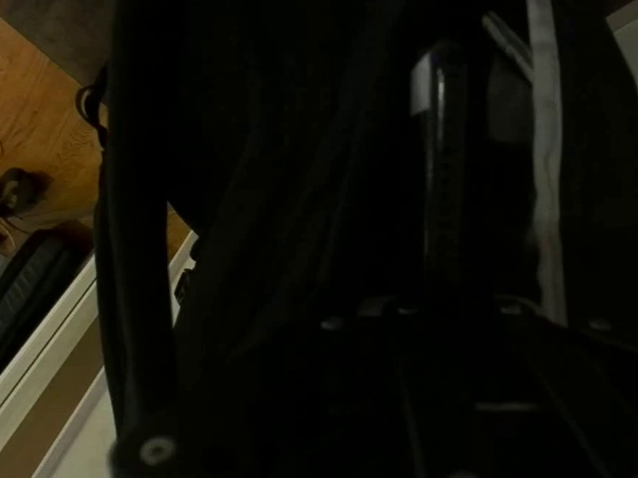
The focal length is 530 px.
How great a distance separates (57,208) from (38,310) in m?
0.436

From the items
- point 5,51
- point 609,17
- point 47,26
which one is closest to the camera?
point 609,17

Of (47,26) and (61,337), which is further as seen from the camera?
(61,337)

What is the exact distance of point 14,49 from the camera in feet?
5.356

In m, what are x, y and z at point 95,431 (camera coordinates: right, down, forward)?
(-0.303, 0.262, 0.733)

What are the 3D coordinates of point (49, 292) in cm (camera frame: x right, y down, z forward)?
(-98.9, 19.7, 199.3)

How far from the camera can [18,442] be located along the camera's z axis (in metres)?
1.694

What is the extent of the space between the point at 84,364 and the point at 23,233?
85.1cm

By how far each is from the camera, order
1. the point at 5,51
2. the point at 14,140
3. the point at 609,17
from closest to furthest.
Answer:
the point at 609,17 → the point at 5,51 → the point at 14,140

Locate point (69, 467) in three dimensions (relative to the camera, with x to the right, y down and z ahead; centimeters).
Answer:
(-33.0, 30.3, 71.5)

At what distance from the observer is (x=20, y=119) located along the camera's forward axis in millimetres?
1847

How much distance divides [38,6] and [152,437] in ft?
1.877

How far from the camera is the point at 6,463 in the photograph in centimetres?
166.5

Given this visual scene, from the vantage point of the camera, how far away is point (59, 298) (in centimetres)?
192.5

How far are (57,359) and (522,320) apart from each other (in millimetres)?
1972

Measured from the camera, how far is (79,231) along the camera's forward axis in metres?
2.157

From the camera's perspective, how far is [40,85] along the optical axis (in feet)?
5.593

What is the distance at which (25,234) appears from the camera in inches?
93.37

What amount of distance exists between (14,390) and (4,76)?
39.10 inches

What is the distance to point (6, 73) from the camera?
1714 mm

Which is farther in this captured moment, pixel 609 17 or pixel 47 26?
pixel 47 26

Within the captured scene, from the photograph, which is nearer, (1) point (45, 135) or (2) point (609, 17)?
(2) point (609, 17)

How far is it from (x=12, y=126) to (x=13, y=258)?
1.635 ft
